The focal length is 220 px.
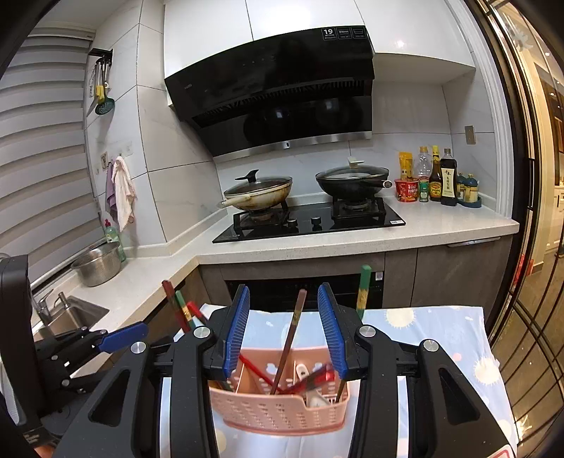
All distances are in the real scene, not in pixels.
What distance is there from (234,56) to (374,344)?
3.228ft

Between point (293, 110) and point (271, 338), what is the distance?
3.160ft

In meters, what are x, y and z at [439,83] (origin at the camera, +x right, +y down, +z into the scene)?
(0.892, -0.878, 0.764)

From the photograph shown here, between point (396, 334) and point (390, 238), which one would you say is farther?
point (390, 238)

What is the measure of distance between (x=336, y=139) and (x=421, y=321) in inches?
37.57

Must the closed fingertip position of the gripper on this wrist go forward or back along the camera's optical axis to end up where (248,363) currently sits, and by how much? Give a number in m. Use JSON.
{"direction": "forward", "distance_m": 0.107}

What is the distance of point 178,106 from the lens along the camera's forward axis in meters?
0.803

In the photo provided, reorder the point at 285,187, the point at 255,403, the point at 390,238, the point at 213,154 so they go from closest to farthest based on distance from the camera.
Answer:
the point at 255,403 → the point at 390,238 → the point at 285,187 → the point at 213,154

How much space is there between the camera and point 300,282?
2.495 feet

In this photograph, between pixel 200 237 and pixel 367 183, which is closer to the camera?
pixel 367 183

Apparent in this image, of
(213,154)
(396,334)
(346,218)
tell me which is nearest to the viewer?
(396,334)

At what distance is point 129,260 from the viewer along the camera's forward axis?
850 millimetres

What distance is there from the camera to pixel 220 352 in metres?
0.071

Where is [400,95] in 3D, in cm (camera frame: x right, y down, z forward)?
(65.5, -78.7, 89.9)

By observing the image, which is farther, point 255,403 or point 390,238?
point 390,238

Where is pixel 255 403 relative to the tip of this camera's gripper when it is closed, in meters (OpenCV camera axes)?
(-0.030, 0.137, 0.049)

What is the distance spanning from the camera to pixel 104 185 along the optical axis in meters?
0.780

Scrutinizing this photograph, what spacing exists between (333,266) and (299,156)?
69.3cm

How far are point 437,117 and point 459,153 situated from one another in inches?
9.65

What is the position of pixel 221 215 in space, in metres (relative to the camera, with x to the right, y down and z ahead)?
(-0.370, -0.130, 1.263)

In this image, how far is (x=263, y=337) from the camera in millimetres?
420

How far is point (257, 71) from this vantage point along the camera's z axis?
689mm

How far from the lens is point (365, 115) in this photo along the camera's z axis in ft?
2.928

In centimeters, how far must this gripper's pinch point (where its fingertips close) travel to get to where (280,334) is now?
33.4

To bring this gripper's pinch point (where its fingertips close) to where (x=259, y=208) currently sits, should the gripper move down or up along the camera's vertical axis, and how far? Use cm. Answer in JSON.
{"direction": "up", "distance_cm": 15.8}

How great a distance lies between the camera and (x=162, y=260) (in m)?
0.786

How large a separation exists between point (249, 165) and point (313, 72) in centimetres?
66.2
